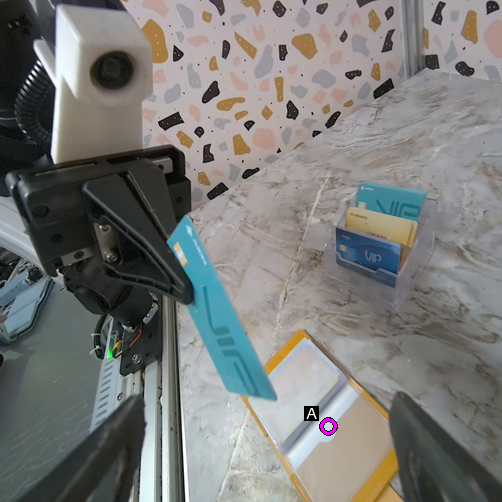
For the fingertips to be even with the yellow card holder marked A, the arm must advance 11 centimetres.
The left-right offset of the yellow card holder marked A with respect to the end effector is 6 centimetres right.
